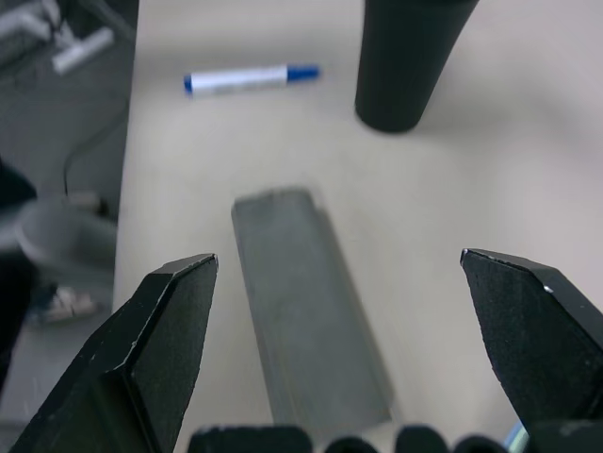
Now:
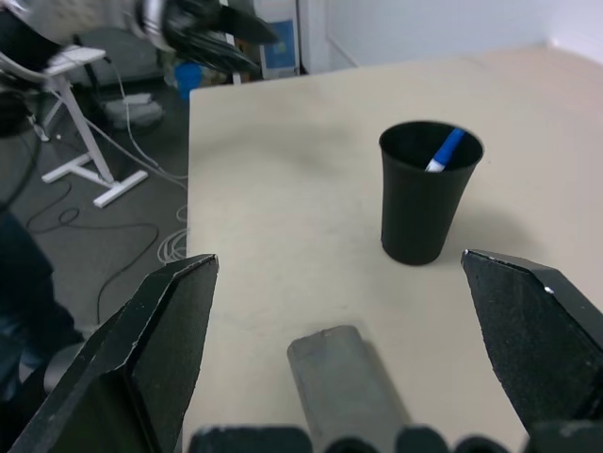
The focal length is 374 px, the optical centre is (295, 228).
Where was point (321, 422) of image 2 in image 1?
[258, 283]
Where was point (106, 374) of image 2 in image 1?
on the gripper
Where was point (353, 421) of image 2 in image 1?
[292, 284]
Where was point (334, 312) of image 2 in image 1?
[290, 177]
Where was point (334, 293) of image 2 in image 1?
[292, 156]
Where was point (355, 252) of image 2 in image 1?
[323, 115]
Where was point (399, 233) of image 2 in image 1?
[375, 94]
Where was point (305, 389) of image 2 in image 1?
[245, 250]
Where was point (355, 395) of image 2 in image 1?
[298, 260]
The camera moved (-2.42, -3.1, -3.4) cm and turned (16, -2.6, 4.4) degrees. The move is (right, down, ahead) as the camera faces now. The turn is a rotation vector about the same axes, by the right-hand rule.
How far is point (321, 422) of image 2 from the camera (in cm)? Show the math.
In image 1: (258, 283)
Lens distortion: small
With the camera's turn undone = (258, 283) rotated by (-16, 2.6, -4.4) degrees = (282, 399)
Disparity in x = 282 - 321 = -39 px
Pixels from centre = 282 - 295 = -13 px
Depth = (focal length × move right - pixels from centre × move ahead) / disparity = (374 × (-2.42) - (-13) × (-3.4)) / (-39) = (-905.08 - 44.2) / (-39) = -949.28 / (-39) = 24.3 cm
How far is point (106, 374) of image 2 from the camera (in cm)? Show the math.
In image 1: it moves with the camera, so can't triangulate
Estimated depth ≈ 5.6 cm
